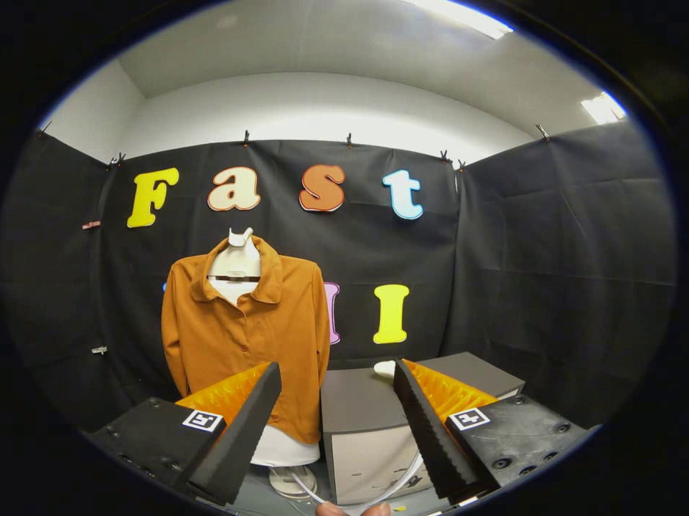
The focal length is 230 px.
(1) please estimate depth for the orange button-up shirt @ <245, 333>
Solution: 478 millimeters
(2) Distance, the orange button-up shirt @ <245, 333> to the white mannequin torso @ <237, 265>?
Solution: 183 millimeters
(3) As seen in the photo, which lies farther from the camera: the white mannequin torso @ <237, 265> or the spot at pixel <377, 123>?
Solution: The spot at pixel <377, 123>
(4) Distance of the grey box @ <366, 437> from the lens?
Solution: 326 millimeters
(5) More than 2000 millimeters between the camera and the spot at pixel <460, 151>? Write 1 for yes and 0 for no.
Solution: 0
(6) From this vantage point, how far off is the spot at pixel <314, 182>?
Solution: 961 millimeters
